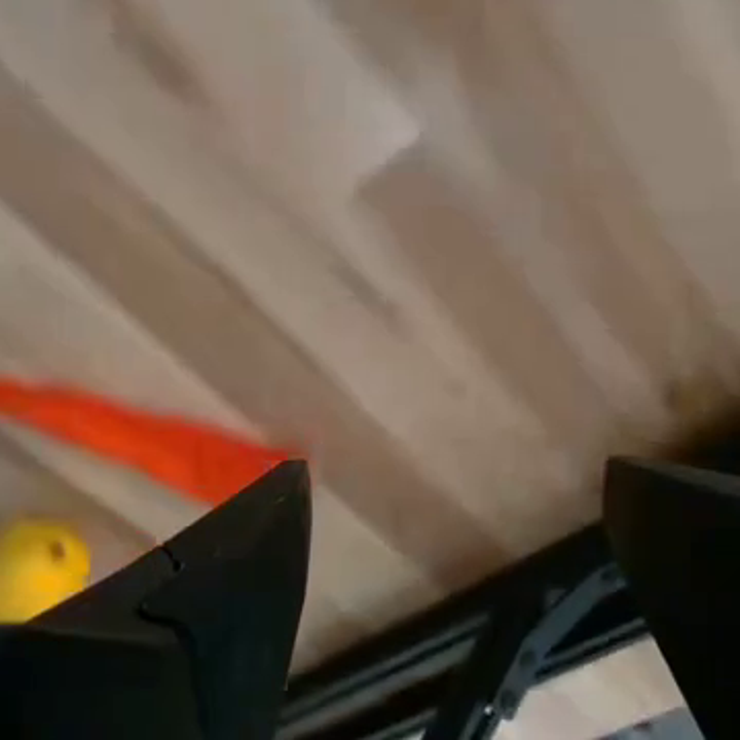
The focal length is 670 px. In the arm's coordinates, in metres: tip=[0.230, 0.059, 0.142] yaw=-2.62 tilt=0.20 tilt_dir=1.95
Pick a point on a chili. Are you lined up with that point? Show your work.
Chili: pixel (130, 445)
Where the gripper would land: (442, 196)
Offset right in the image ≈ -0.135 m
Offset up in the image ≈ -0.110 m
Image right, in the arm's axes = (cos(yaw), sin(yaw)) = (cos(-2.62), sin(-2.62)) = (-0.867, -0.498)
Image up, in the arm's axes = (-sin(yaw), cos(yaw)) = (0.498, -0.867)
Move = offset right × image right + offset up × image up = -0.135 × (-0.867, -0.498) + (-0.110) × (0.498, -0.867) = (0.062, 0.163) m
Goal = tip + move = (0.230, 0.059) + (0.062, 0.163) = (0.292, 0.222) m
Distance to move = √(0.062² + 0.163²) = 0.174 m
Lined up (within 0.02 m)? 0.174 ≥ 0.02, so no
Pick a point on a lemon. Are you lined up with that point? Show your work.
Lemon: pixel (23, 570)
Where the gripper would land: (442, 196)
Offset right in the image ≈ -0.178 m
Offset up in the image ≈ -0.153 m
Image right, in the arm's axes = (cos(yaw), sin(yaw)) = (cos(-2.62), sin(-2.62)) = (-0.867, -0.498)
Image up, in the arm's axes = (-sin(yaw), cos(yaw)) = (0.498, -0.867)
Move = offset right × image right + offset up × image up = -0.178 × (-0.867, -0.498) + (-0.153) × (0.498, -0.867) = (0.078, 0.221) m
Goal = tip + move = (0.230, 0.059) + (0.078, 0.221) = (0.308, 0.280) m
Distance to move = √(0.078² + 0.221²) = 0.234 m
Lined up (within 0.02 m)? 0.234 ≥ 0.02, so no
